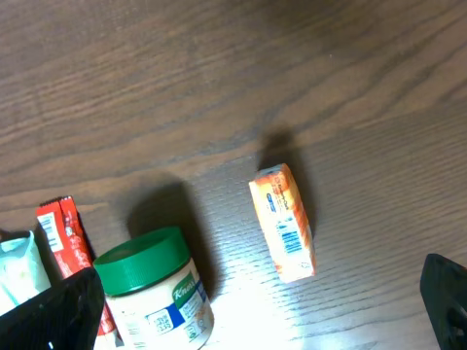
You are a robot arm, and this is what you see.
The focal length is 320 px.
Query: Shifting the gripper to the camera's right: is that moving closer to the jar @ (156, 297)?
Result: no
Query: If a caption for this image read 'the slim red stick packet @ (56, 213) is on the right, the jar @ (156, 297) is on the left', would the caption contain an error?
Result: yes
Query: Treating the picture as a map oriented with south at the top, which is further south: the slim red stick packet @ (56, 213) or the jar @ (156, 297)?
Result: the slim red stick packet
